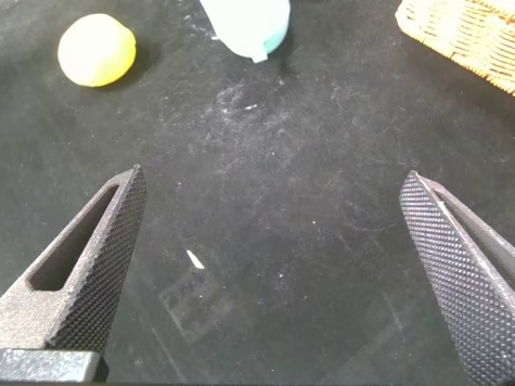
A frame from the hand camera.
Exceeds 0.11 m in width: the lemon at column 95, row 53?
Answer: No.
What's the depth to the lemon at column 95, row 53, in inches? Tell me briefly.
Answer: The range from the camera to the lemon at column 95, row 53 is 14.2 in.
